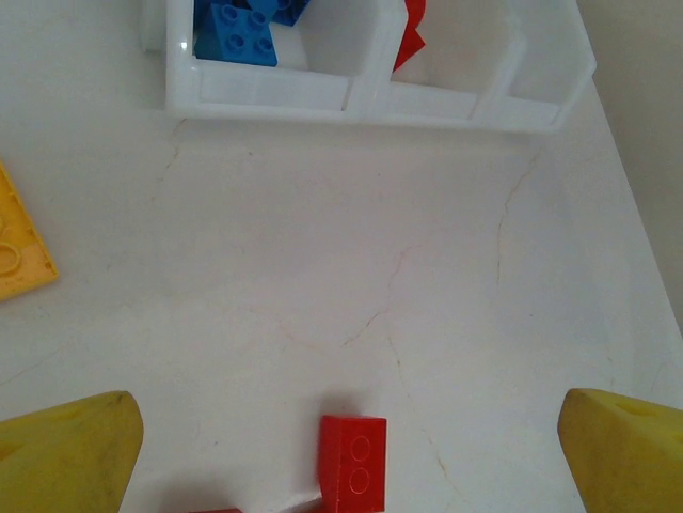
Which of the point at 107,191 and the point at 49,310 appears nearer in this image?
the point at 49,310

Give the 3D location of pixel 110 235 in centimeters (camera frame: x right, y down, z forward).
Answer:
(-11.4, -1.0, 20.5)

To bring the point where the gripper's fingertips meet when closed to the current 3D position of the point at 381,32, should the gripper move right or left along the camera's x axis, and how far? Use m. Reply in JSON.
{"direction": "right", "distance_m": 0.021}

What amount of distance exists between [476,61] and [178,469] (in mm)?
334

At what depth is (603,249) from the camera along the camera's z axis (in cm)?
46.1

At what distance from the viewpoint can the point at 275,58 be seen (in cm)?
23.2

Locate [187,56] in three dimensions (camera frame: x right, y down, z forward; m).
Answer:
(-0.072, -0.093, 0.194)

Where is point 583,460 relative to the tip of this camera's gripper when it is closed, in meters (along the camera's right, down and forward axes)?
(0.047, 0.006, -0.010)

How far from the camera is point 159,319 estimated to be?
0.686ft

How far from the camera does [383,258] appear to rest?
0.293 metres

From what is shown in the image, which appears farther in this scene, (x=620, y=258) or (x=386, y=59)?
(x=620, y=258)

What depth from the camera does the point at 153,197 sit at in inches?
8.68

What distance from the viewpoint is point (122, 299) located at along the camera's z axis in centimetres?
20.2

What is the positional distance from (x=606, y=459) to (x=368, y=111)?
235mm

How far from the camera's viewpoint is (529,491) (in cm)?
31.9

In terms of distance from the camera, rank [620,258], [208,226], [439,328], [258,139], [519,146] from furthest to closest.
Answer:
[620,258] > [519,146] > [439,328] > [258,139] > [208,226]

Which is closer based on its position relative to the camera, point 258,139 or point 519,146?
point 258,139

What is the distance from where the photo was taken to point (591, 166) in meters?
0.491

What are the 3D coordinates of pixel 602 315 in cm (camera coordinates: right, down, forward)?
(27.0, 6.2, 43.1)

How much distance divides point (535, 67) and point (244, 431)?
15.92 inches

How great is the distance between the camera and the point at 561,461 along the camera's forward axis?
347 millimetres

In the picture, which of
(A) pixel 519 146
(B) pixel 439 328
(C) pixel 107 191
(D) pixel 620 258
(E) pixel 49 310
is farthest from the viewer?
(D) pixel 620 258

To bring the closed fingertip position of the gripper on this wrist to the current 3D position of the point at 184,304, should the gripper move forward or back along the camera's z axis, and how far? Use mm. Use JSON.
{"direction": "forward", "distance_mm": 123}

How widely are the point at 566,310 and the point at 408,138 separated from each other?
22.6cm

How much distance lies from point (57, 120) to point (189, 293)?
0.106 metres

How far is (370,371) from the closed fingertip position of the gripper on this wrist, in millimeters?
179

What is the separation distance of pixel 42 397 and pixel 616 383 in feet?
1.554
